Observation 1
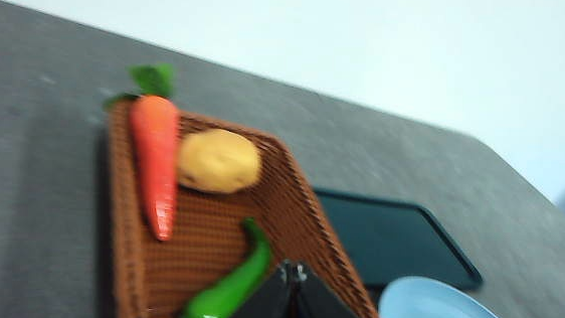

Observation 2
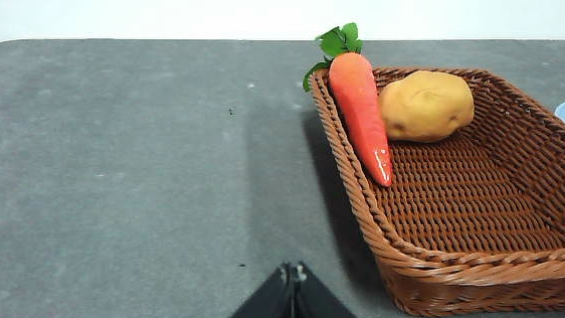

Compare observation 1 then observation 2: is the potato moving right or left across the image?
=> Right
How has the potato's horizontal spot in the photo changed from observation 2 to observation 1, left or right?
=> Left
